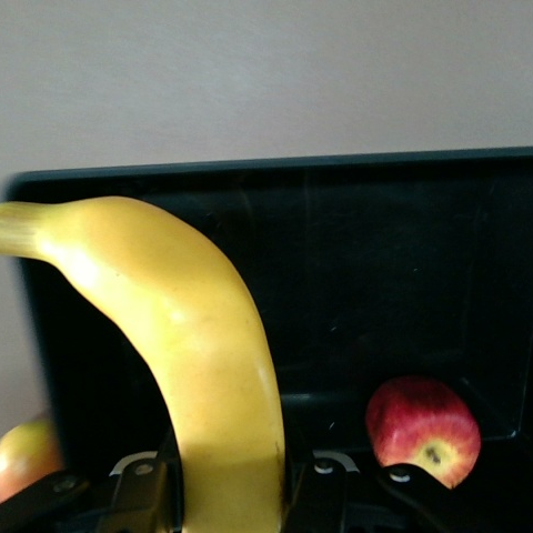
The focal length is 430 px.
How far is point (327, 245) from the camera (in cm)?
29.4
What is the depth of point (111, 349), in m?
0.281
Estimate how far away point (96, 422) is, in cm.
25.2
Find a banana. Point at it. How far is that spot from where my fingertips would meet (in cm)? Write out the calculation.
Where the fingertips would meet: pixel (239, 434), depth ≈ 16.4 cm
Banana: pixel (191, 355), depth ≈ 11.1 cm
Forward = object depth − fingertip depth = 11.1 − 16.4 = -5.3 cm
Right of the fingertips ≈ -0.9 cm
Down from the fingertips ≈ -4.1 cm
Distance = √(forward² + right² + down²) = √((-5.3)² + (-0.9)² + (-4.1)²) = 6.8 cm
